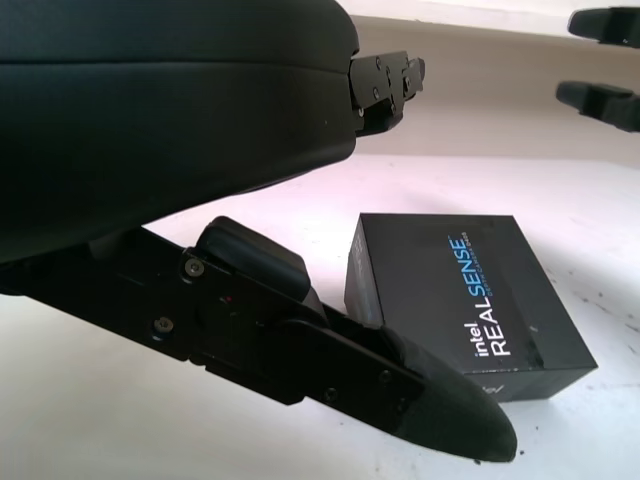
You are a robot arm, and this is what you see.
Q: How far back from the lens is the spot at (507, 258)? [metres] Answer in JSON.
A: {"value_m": 0.210}
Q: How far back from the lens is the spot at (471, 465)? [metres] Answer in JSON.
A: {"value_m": 0.170}
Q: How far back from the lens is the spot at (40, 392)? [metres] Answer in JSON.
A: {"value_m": 0.185}
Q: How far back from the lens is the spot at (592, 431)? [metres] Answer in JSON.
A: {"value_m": 0.189}
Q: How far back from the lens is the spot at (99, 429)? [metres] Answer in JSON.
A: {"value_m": 0.173}
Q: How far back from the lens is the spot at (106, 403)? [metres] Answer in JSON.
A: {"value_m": 0.183}
